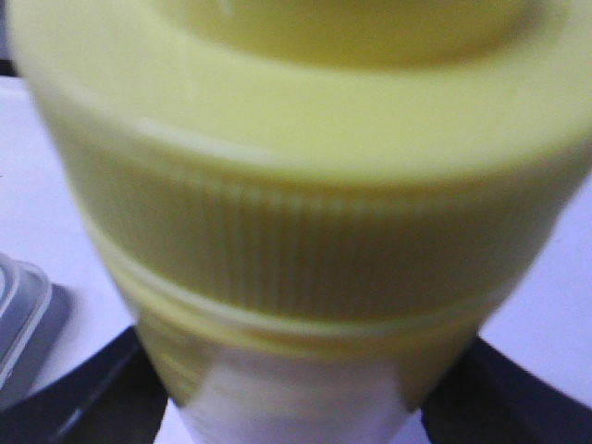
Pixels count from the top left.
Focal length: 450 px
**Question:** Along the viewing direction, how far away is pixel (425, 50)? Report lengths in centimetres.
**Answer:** 11.4 centimetres

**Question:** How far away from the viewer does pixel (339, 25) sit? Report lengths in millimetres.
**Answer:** 100 millimetres

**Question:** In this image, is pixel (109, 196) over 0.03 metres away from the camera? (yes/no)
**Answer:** Yes

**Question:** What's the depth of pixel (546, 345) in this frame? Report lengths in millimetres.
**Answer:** 220 millimetres

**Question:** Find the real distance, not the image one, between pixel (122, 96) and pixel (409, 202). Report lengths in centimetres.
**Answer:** 5.2 centimetres

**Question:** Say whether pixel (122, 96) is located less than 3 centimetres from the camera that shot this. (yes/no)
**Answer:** No

